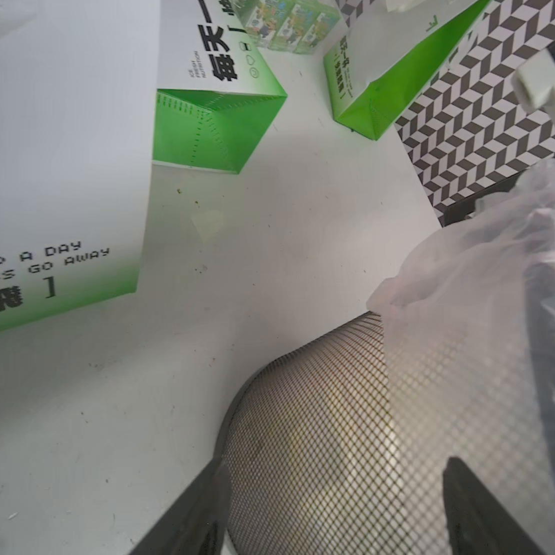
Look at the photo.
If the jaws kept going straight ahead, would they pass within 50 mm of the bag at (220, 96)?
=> No.
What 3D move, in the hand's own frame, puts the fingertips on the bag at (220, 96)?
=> Left by 80 mm, up by 89 mm, forward by 235 mm.
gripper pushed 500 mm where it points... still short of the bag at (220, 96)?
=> No.
